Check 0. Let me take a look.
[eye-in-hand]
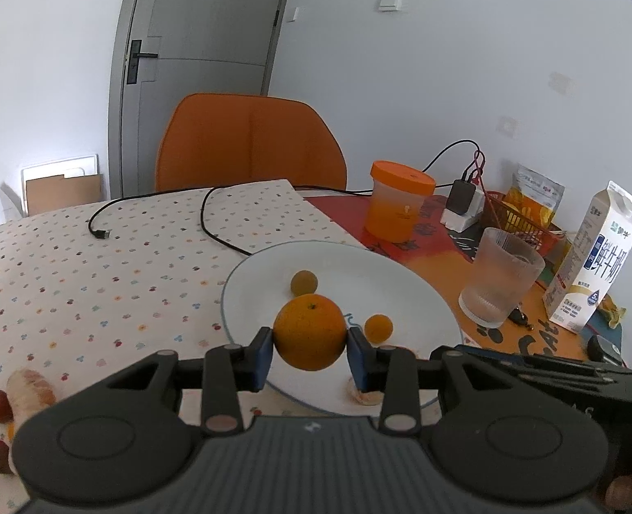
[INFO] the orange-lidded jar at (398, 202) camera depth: 42.7 centimeters.
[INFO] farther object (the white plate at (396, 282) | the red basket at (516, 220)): The red basket.
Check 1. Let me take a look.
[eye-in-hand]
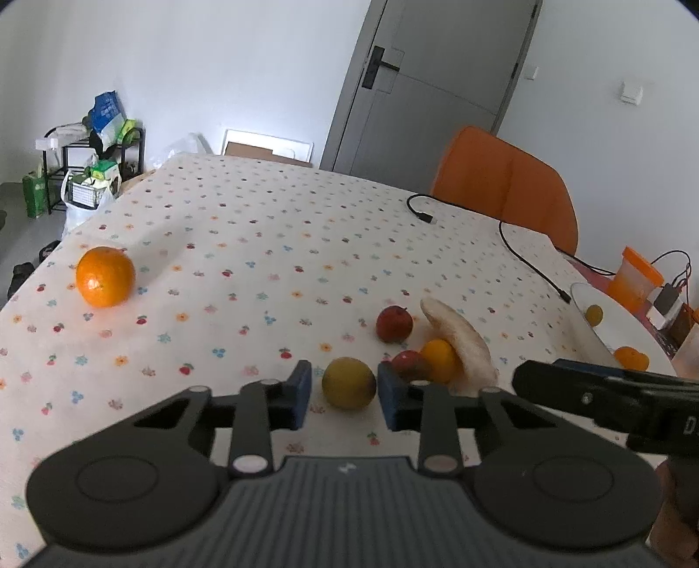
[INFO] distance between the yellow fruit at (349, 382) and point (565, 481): 10.6 centimeters.
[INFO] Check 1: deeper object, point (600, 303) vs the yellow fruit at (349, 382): Point (600, 303).
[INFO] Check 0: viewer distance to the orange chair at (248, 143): 69.7 centimeters.
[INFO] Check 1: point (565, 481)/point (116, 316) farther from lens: Point (116, 316).
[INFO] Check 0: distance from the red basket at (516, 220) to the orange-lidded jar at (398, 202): 33.4 centimeters.
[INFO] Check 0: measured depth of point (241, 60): 137.5 centimeters.
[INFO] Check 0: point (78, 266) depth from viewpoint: 26.2 centimeters.
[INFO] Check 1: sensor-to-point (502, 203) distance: 74.9 centimeters.
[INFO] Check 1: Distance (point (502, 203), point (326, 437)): 78.4 centimeters.
